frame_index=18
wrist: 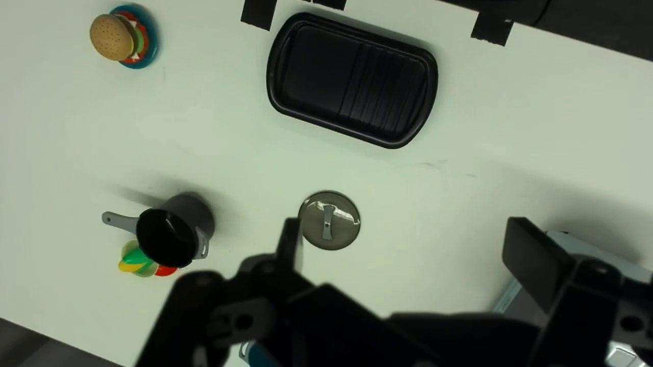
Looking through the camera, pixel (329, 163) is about 0.63 m away.
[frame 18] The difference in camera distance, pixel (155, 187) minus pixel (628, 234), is 0.13 m.
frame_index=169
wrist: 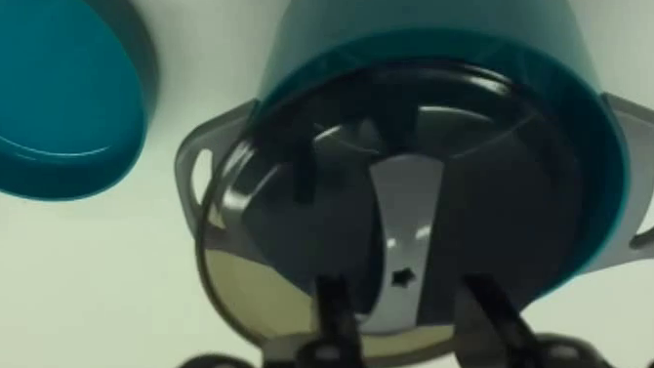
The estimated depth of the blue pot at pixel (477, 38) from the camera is 0.18 m.
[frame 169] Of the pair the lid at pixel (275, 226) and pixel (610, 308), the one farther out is pixel (610, 308).
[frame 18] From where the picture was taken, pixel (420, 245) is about 0.65 m away.
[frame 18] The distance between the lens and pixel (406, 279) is 0.68 m.
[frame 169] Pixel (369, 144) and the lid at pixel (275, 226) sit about 0.03 m from each other.
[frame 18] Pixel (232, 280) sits 0.12 m from the camera.
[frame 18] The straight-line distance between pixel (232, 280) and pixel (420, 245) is 0.57 m.
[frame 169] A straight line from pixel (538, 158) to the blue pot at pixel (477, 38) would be 0.04 m long.
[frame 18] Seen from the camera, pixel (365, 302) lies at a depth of 0.71 m.
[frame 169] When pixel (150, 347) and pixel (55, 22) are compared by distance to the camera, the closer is pixel (55, 22).
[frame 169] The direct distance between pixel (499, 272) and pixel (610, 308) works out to 0.17 m.
